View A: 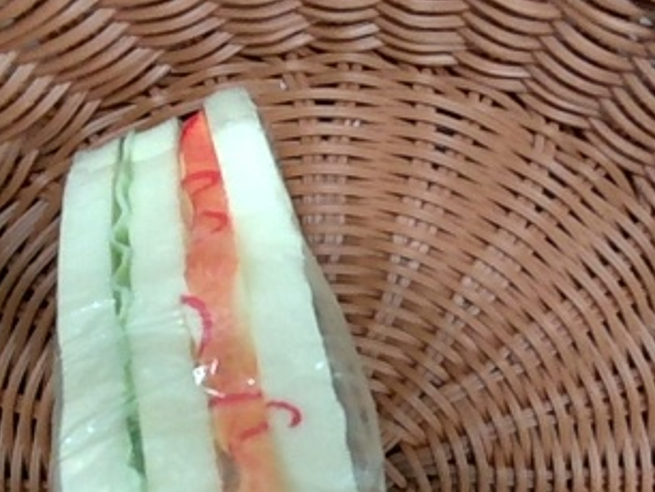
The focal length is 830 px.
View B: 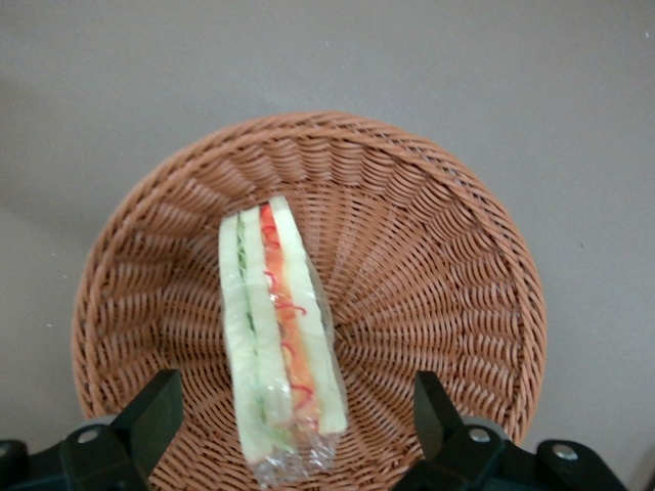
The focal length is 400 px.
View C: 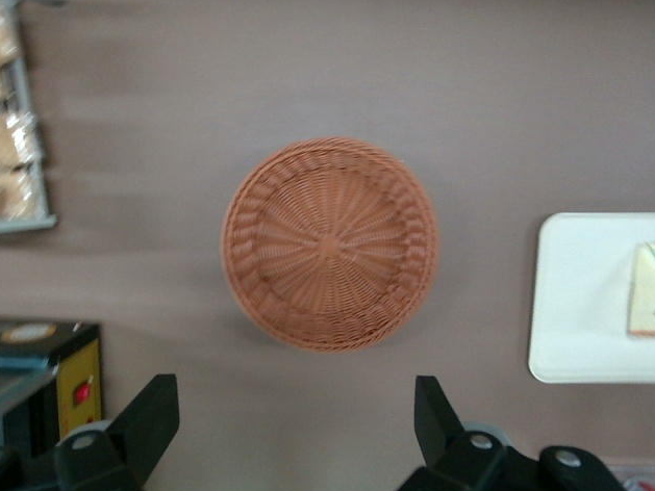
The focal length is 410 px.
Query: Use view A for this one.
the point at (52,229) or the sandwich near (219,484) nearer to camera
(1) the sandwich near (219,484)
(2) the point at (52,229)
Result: (1)
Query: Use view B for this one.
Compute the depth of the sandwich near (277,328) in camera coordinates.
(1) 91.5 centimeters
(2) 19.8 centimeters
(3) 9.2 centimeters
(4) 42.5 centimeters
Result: (2)
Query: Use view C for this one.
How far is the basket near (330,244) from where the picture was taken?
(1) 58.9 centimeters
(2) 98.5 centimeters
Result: (1)
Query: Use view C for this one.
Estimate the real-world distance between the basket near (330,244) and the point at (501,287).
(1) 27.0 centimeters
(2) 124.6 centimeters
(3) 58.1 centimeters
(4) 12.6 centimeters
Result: (1)
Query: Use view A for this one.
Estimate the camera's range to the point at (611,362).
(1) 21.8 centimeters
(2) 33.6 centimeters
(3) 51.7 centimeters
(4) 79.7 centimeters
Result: (1)
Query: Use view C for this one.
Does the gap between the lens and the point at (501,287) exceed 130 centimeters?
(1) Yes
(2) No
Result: (2)
